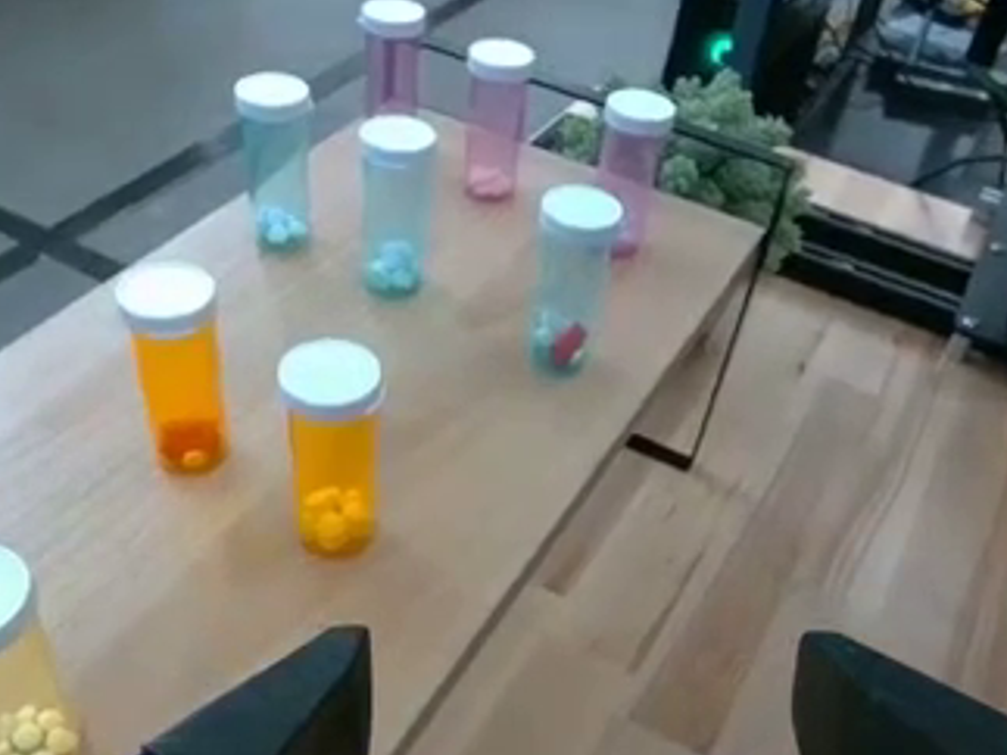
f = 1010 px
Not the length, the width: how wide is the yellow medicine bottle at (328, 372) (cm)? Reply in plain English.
The yellow medicine bottle at (328, 372): about 2.2 centimetres.
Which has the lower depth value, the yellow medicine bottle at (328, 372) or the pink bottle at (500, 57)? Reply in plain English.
the yellow medicine bottle
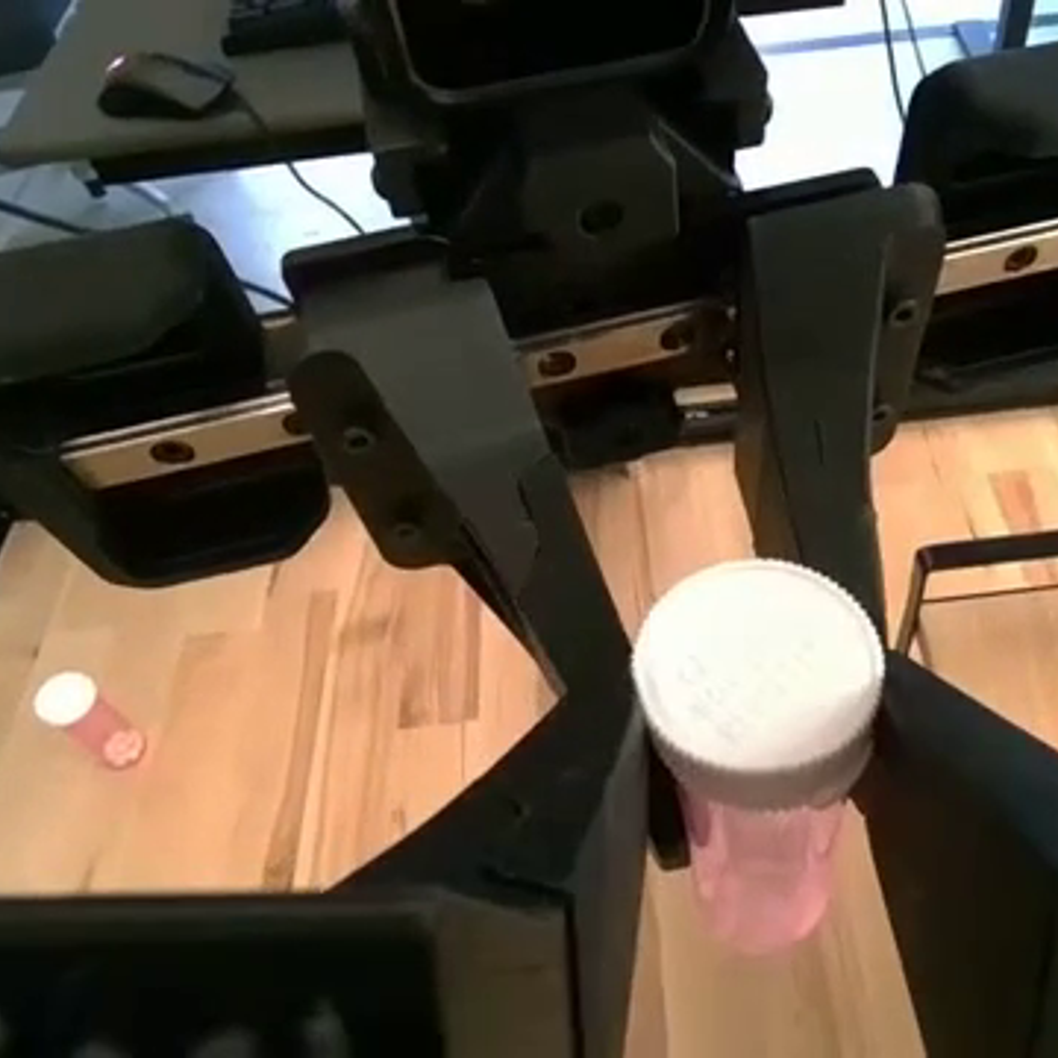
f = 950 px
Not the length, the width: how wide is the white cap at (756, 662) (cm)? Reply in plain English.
The white cap at (756, 662): about 2.4 centimetres.
